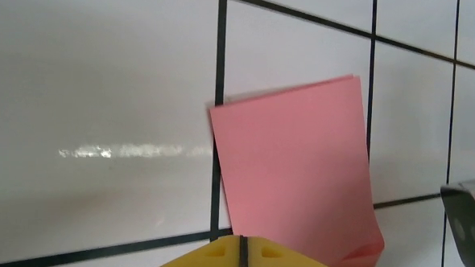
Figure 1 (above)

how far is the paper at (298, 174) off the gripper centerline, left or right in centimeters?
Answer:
Seen from the wrist camera, the paper at (298, 174) is offset from the fingertips by 2.7 cm right.
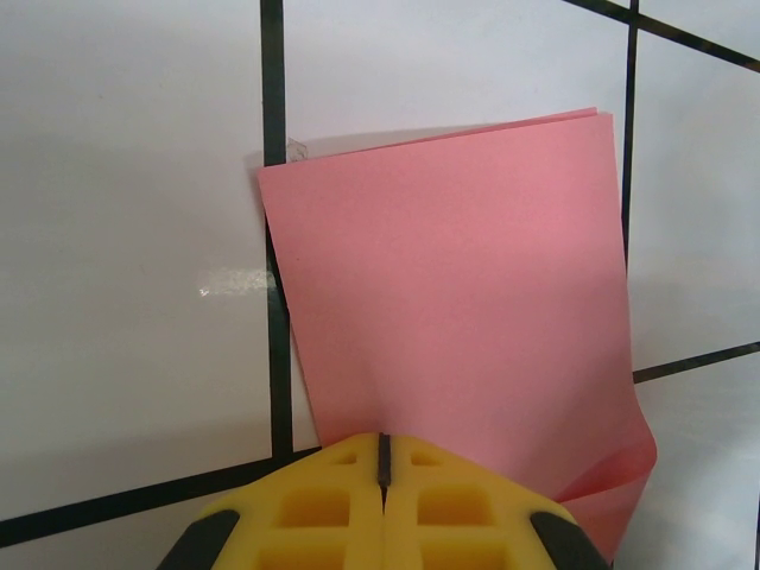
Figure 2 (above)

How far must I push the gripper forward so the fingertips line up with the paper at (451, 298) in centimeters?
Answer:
The paper at (451, 298) lies ahead of the gripper tips, along the gripper axis, by 2.2 cm.
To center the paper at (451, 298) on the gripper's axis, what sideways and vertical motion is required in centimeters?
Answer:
The gripper is lined up with the paper at (451, 298) once it moves 1.4 cm right and 2.5 cm up.
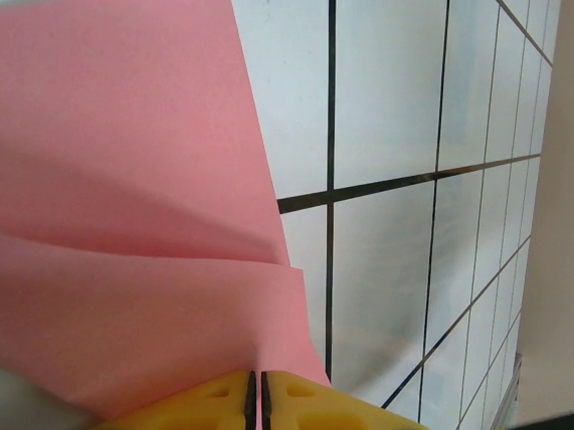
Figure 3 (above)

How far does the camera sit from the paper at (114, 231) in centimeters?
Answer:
Measured from the camera, the paper at (114, 231) is 6.8 cm away.
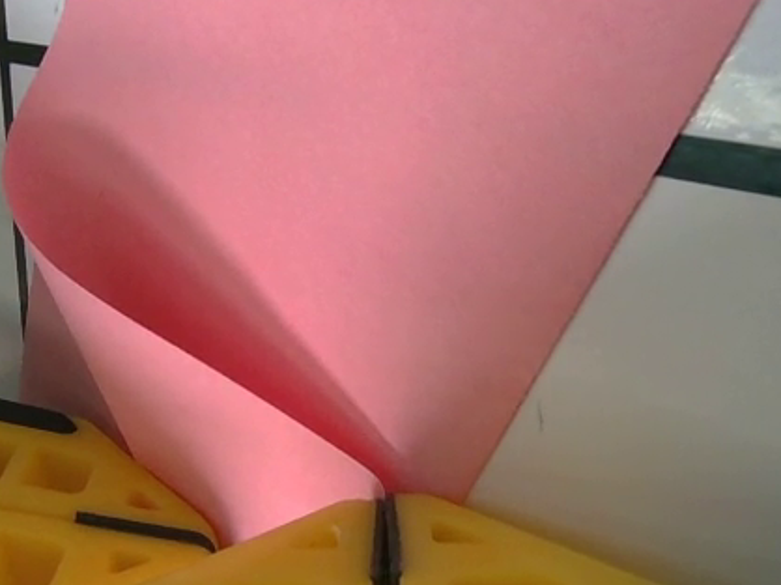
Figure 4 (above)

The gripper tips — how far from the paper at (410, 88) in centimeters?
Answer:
The straight-line distance between the gripper tips and the paper at (410, 88) is 5.5 cm.
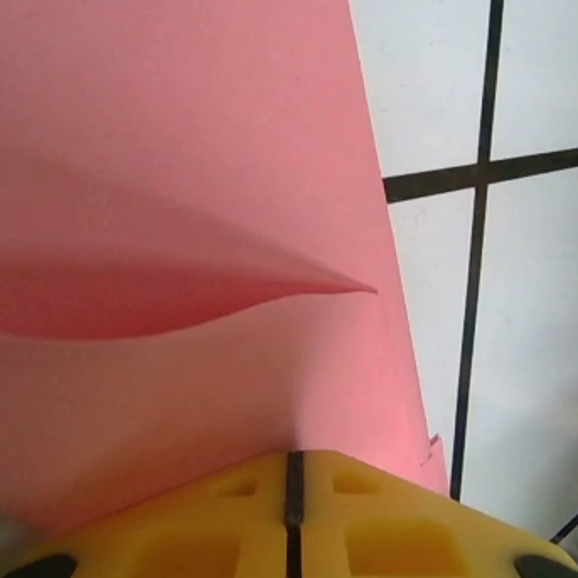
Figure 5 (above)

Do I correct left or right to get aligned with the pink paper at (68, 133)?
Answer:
With the gripper as reference, the pink paper at (68, 133) sits to the left.
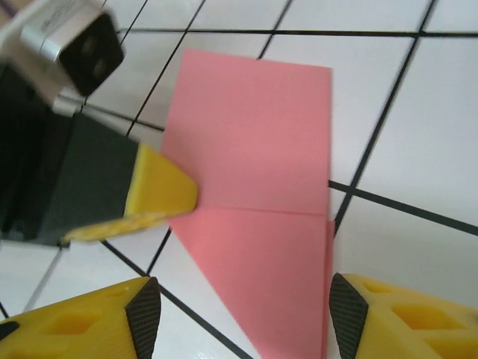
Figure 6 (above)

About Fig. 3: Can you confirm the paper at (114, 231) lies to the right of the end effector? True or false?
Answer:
false
